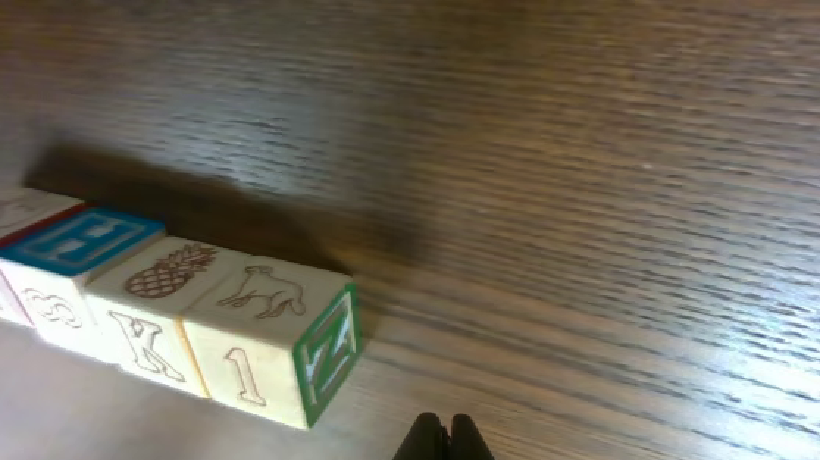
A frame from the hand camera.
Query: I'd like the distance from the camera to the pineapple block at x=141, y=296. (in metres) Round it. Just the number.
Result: 0.11
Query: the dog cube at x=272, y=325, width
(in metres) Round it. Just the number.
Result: 0.04
